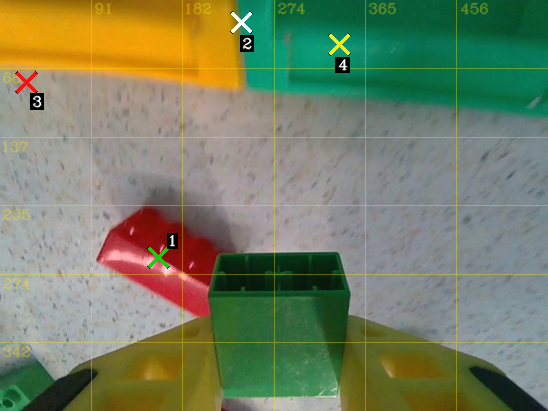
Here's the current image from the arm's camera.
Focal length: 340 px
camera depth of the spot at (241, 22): 98 millimetres
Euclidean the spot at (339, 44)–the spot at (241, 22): 31 millimetres
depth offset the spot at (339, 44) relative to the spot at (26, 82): -57 millimetres
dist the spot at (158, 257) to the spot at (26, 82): 110 millimetres
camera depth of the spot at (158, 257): 154 millimetres
